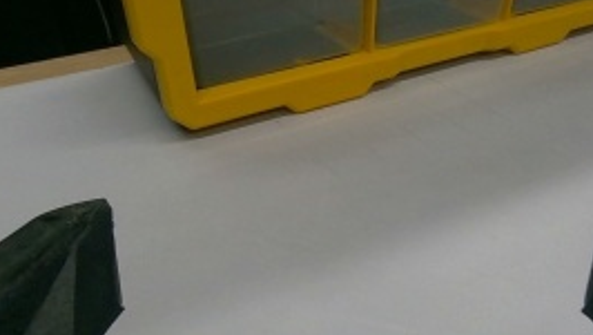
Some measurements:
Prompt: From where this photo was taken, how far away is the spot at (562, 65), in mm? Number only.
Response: 363

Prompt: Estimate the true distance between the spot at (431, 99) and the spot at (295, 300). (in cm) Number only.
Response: 19.3

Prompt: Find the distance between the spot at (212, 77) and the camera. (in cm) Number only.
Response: 28.7

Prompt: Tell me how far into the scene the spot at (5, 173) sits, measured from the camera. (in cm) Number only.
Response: 27.0

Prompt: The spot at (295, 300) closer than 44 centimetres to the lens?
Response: Yes

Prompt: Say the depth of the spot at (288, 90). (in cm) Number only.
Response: 30.1

